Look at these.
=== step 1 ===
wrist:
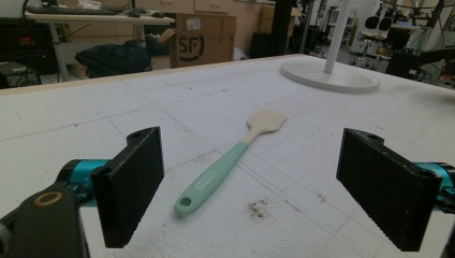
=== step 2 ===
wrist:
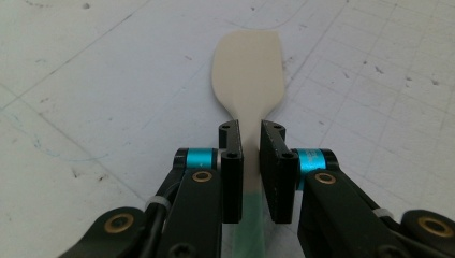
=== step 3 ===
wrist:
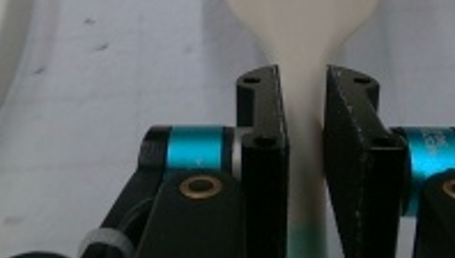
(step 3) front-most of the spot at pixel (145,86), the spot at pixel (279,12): The spot at pixel (279,12)
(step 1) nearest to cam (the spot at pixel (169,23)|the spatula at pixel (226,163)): The spatula at pixel (226,163)
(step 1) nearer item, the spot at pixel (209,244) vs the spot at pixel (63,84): The spot at pixel (209,244)
